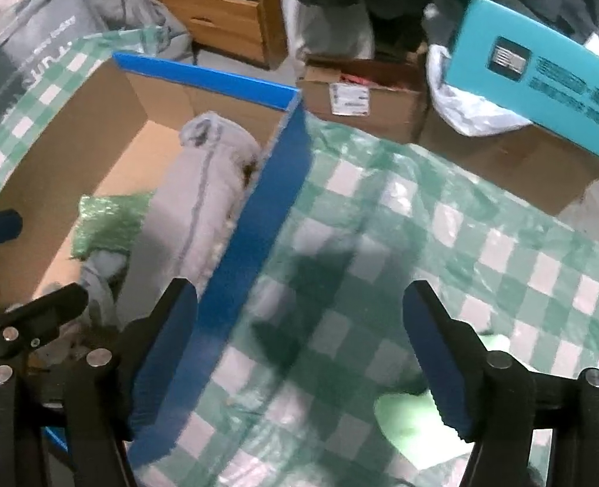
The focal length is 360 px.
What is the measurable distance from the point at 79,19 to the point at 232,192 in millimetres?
518

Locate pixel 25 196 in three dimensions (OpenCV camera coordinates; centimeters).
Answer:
(-26.3, -3.5, 27.3)

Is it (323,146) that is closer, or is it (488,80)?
(323,146)

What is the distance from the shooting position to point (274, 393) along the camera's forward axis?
0.270 metres

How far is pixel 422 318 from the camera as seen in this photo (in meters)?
0.100

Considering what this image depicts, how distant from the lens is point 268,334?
0.964 feet

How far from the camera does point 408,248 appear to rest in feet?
1.011

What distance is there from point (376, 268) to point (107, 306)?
0.768ft

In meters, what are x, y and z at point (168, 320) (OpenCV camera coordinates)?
(-0.036, 0.022, 0.096)

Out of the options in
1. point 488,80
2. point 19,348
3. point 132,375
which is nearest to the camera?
point 132,375

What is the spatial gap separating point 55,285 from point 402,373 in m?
0.330

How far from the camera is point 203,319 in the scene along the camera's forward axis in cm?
22.2

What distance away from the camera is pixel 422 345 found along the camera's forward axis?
0.098 m

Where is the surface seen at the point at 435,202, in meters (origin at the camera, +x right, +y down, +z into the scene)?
(0.126, -0.035, 0.318)

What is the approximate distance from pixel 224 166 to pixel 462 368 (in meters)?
0.265

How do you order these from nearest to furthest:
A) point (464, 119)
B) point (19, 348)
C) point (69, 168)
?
point (19, 348) → point (69, 168) → point (464, 119)

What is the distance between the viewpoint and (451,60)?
0.411 metres

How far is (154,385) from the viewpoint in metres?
0.083

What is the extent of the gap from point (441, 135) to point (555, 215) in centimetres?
31.7

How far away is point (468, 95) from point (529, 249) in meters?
0.246

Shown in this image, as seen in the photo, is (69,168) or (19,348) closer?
(19,348)

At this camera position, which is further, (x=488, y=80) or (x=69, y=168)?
(x=488, y=80)

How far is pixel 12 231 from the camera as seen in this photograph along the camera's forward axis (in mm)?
161
